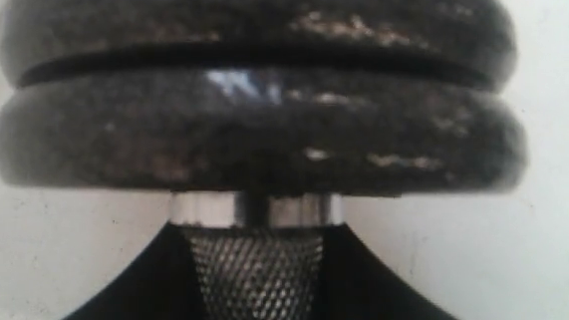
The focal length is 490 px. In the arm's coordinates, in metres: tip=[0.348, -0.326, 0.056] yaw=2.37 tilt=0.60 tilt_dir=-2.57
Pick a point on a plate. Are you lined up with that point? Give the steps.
Plate: pixel (255, 1)
Going straight down, the gripper lands at: (255, 229)
Offset right in the picture ≈ -0.011 m
Offset up in the picture ≈ 0.030 m
Picture right, in the arm's axes = (cos(yaw), sin(yaw)) = (cos(2.37), sin(2.37)) = (-0.717, 0.697)
Picture up, in the arm's axes = (-sin(yaw), cos(yaw)) = (-0.697, -0.717)
Move = offset right * picture right + offset up * picture up = -0.011 * (-0.717, 0.697) + 0.030 * (-0.697, -0.717) = (-0.013, -0.029) m
Target = tip + move = (0.348, -0.326) + (-0.013, -0.029) = (0.335, -0.355) m
Distance to move = sqrt((-0.013)^2 + (-0.029)^2) = 0.032 m
Lined up (within 0.02 m)? 0.032 >= 0.02, so no
